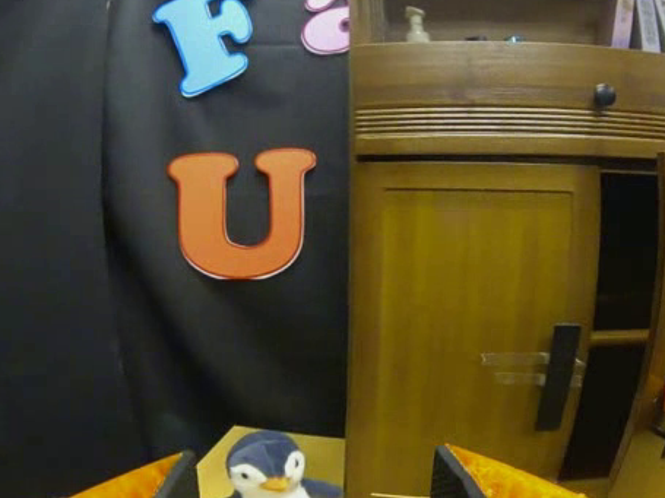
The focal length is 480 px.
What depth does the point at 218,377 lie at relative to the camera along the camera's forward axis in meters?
0.953

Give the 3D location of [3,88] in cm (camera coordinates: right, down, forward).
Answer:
(-57.4, -32.3, 62.5)

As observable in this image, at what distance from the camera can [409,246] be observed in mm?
476

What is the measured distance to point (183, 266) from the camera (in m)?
0.939

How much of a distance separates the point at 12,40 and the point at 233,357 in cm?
85.5

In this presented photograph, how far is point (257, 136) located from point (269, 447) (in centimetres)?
68.2

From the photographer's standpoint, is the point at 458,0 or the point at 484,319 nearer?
the point at 484,319

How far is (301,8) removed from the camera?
905mm

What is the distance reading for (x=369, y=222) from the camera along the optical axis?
48.1cm

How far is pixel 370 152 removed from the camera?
469 millimetres

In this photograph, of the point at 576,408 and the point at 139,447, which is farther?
the point at 139,447

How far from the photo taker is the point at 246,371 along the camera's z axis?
0.955m

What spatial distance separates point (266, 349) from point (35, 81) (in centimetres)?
76.9

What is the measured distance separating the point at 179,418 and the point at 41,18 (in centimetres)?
102.9

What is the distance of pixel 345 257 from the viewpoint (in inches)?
35.87

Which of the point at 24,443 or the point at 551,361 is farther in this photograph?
the point at 24,443

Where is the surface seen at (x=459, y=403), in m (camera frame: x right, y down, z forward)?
(0.143, 0.196, 0.483)

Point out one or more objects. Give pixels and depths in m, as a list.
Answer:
- shoe cabinet [561,202]: 0.435 m
